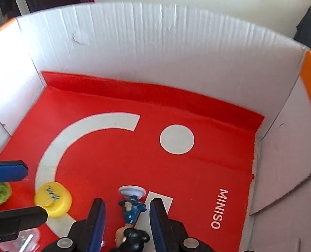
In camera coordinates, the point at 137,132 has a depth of nineteen centimetres.
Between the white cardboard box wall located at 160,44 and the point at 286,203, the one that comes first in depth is the point at 286,203.
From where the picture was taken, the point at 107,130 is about twenty centimetres away.
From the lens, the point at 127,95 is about twenty-one centimetres away.
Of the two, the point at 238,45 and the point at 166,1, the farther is the point at 166,1.
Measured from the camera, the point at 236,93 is seventeen centimetres away.
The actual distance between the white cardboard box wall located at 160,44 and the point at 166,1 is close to one hundred thirteen centimetres.
